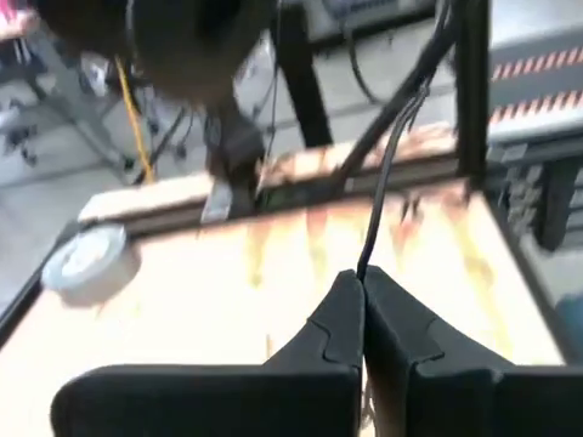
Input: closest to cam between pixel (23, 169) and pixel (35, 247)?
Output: pixel (35, 247)
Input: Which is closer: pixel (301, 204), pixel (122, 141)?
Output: pixel (301, 204)
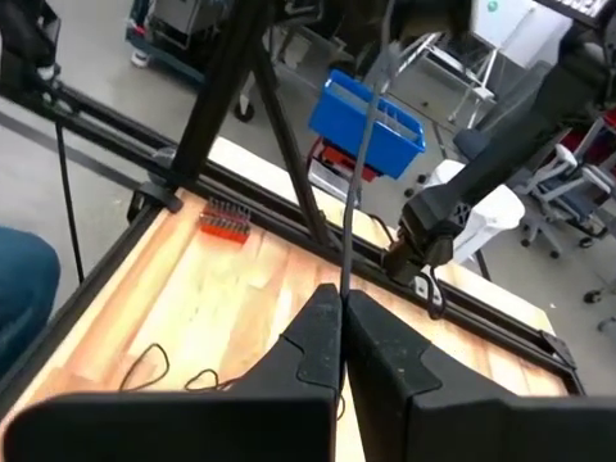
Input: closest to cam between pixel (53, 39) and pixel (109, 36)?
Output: pixel (53, 39)
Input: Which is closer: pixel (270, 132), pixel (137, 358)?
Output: pixel (137, 358)
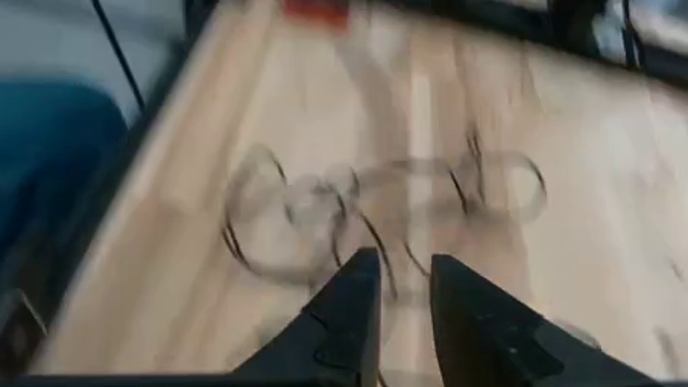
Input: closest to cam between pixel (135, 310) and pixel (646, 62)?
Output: pixel (135, 310)
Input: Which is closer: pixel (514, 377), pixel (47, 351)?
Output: pixel (514, 377)
